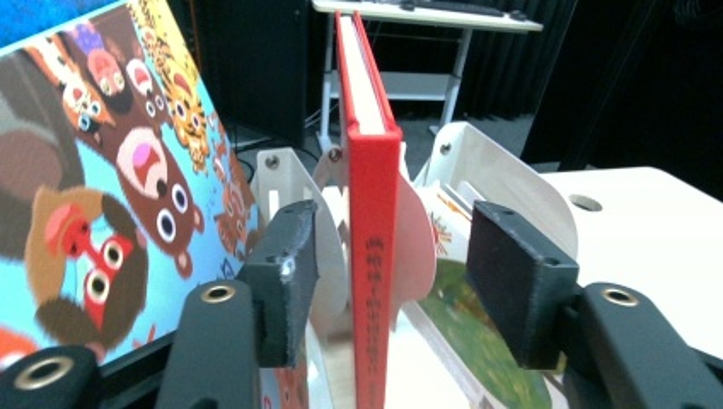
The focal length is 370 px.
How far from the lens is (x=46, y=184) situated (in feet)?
0.277

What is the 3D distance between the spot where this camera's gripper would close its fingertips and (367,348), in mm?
35

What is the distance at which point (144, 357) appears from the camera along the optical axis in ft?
0.200

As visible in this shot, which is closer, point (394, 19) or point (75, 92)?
point (75, 92)

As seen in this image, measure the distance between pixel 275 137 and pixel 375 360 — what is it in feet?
6.496

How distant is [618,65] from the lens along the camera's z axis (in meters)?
1.469

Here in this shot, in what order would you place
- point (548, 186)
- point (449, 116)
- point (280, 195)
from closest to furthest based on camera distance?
point (548, 186), point (280, 195), point (449, 116)

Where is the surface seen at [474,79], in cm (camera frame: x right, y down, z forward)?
(77.6, -86.0, 252.6)

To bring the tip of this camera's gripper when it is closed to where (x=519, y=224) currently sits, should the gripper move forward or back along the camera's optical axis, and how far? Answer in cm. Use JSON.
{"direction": "back", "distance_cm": 2.6}

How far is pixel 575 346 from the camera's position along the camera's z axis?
0.222 feet

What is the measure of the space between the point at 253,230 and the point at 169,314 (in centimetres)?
11.7

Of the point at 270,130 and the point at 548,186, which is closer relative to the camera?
the point at 548,186

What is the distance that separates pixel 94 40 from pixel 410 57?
230.1 cm

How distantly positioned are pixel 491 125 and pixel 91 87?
2.786 m

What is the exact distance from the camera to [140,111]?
5.21 inches

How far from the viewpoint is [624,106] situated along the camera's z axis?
1.615 m

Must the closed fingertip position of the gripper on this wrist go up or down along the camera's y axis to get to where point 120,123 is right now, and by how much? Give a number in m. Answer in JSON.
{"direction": "up", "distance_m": 0.034}

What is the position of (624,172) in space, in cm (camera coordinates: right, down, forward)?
(46.1, -5.6, 64.2)

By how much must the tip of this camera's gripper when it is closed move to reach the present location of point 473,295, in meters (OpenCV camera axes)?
(0.066, 0.054, 0.136)

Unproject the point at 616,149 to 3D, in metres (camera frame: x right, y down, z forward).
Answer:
(1.163, -0.254, 1.676)

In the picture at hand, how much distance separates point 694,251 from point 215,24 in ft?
6.671

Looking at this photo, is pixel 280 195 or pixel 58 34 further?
pixel 280 195

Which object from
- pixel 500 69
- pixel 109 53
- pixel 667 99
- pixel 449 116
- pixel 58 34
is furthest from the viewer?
pixel 500 69

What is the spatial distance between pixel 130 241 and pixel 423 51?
235.5 centimetres

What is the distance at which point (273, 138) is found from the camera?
2.135 metres

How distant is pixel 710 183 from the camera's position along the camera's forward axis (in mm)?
1343

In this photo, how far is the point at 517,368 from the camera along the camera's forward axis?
0.226 meters
